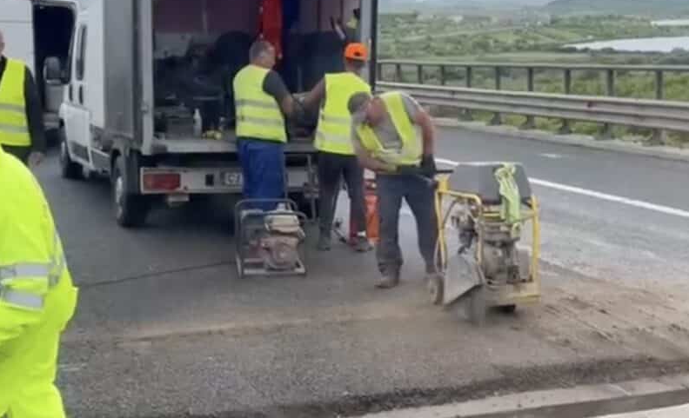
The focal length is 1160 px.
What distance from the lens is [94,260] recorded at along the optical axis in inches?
371

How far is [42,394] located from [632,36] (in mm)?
26194

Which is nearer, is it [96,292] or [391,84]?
[96,292]

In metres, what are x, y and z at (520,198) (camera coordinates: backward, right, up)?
(-7.23, 1.10, 0.07)

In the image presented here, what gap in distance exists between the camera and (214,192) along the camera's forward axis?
33.3ft

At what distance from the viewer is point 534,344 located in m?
6.70

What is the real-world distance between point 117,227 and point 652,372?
6131mm

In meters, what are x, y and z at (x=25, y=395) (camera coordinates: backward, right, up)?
(-4.42, -1.21, -0.71)

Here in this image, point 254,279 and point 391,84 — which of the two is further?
point 391,84

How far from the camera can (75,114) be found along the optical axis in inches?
494

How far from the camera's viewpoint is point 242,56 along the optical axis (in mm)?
11566

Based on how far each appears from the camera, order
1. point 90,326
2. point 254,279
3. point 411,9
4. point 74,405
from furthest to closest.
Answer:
point 411,9 → point 254,279 → point 90,326 → point 74,405

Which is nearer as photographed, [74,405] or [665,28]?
[74,405]

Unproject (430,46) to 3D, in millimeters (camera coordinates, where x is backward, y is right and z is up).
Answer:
(-40434, 2988, 5666)

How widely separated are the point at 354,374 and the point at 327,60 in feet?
18.0

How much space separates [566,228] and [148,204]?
3913 mm

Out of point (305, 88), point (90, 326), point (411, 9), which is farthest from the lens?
point (411, 9)

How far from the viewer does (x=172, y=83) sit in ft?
37.6

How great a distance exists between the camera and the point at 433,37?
36.5m

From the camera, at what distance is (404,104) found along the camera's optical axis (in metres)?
8.09

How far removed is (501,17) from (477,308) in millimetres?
25464

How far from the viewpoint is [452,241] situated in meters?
8.51

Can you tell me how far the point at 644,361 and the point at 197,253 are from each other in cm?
454
